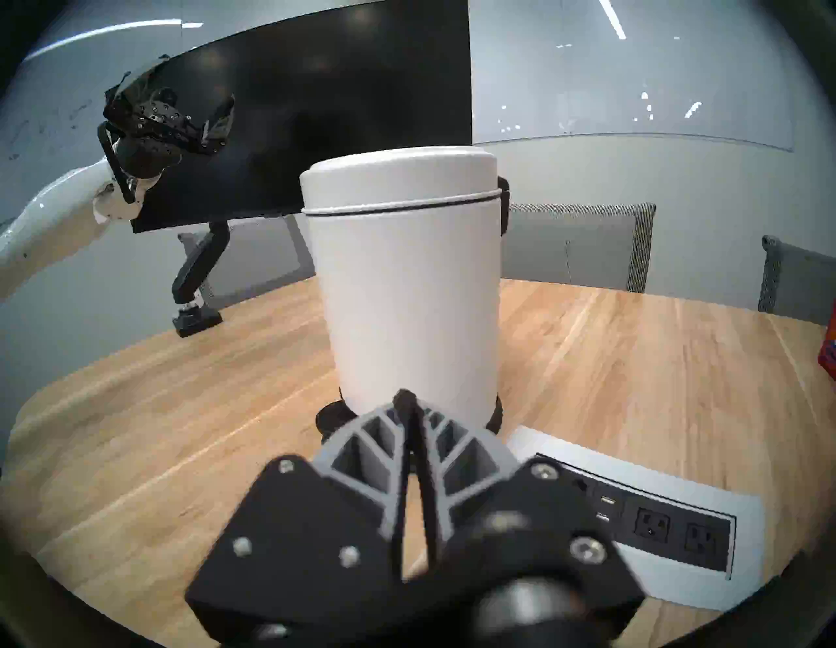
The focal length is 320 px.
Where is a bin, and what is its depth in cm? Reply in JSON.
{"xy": [407, 289], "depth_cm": 22.3}
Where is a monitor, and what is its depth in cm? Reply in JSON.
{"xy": [344, 90], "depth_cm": 46.7}
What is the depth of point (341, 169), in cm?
20.2
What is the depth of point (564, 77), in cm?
181.2
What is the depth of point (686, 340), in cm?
44.3
